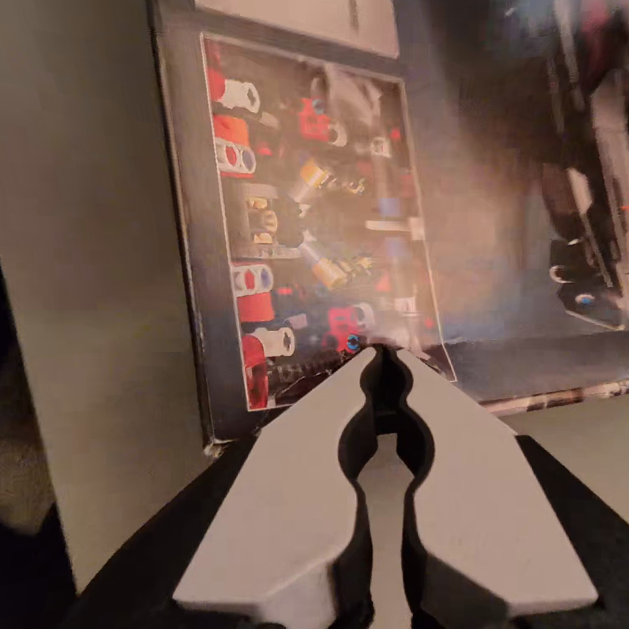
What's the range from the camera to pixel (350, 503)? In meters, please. ~0.074 m
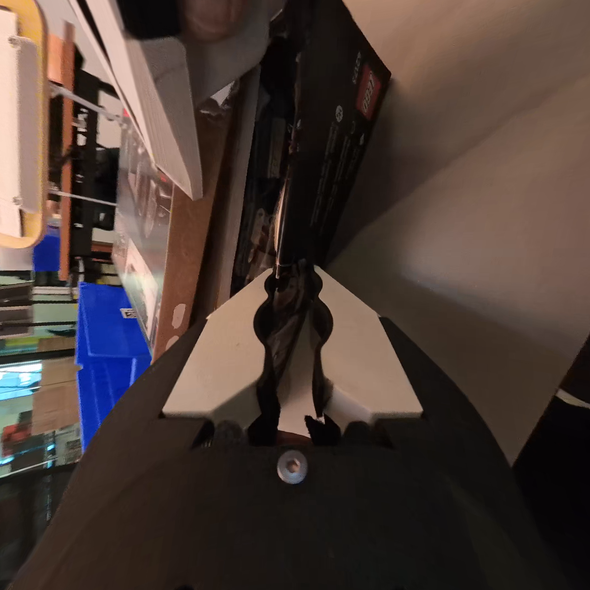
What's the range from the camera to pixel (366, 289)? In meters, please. ~0.155 m
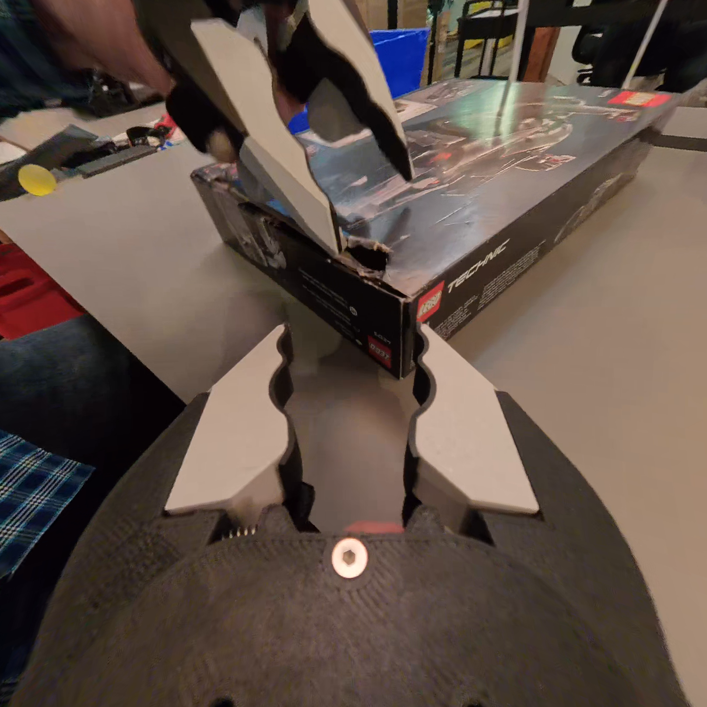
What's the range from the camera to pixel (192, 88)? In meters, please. ~0.120 m
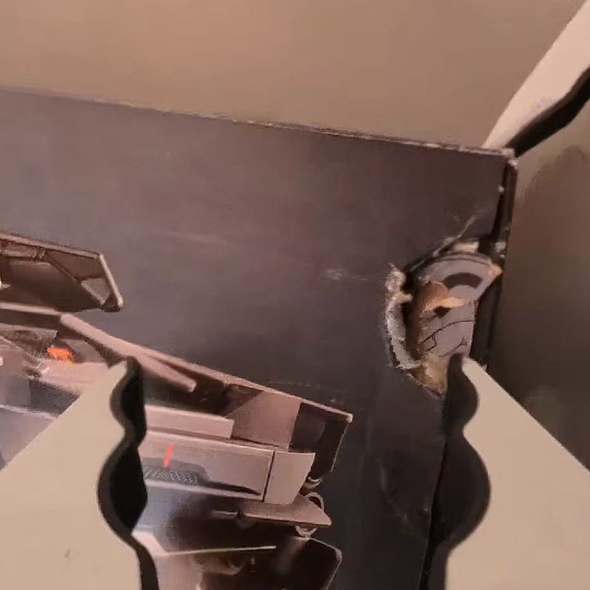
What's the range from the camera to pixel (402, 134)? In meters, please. ~0.241 m
